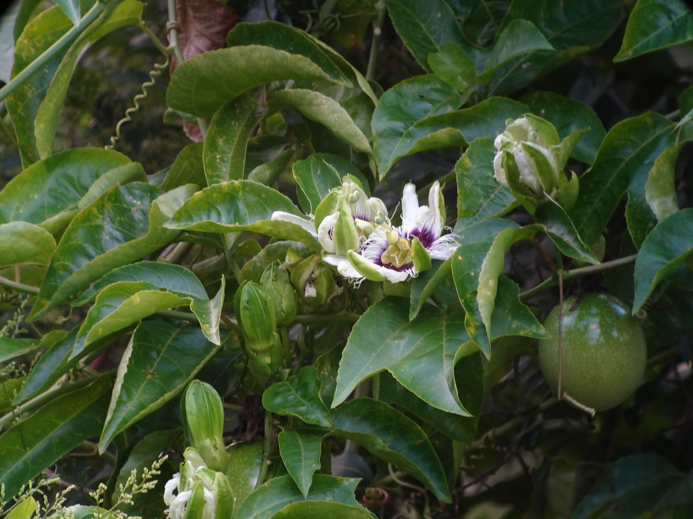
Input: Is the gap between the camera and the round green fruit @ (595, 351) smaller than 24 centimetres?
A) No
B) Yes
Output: A
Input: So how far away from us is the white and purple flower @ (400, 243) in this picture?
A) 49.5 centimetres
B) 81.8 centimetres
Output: A
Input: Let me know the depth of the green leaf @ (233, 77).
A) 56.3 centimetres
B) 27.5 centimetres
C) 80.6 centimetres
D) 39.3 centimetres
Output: A
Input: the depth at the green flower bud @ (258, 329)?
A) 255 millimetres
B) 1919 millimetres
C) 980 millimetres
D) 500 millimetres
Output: D
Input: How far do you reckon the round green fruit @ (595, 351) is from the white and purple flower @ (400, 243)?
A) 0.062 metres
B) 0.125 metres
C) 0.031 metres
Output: B
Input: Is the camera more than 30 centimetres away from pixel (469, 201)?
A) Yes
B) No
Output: A
